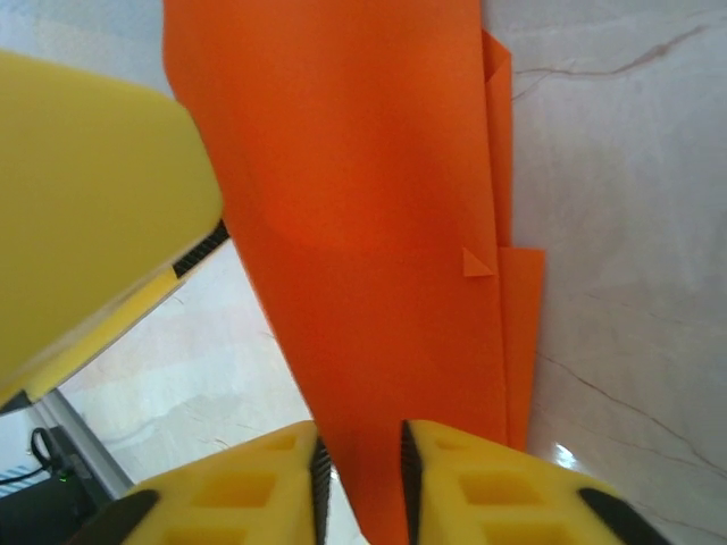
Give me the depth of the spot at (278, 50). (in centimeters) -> about 10.2 cm
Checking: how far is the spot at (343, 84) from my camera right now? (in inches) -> about 3.9 in
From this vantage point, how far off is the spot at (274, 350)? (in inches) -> about 6.4 in
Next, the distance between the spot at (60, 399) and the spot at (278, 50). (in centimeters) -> about 49.1 cm
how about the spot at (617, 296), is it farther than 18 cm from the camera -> no
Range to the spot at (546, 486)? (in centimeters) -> about 6.2 cm
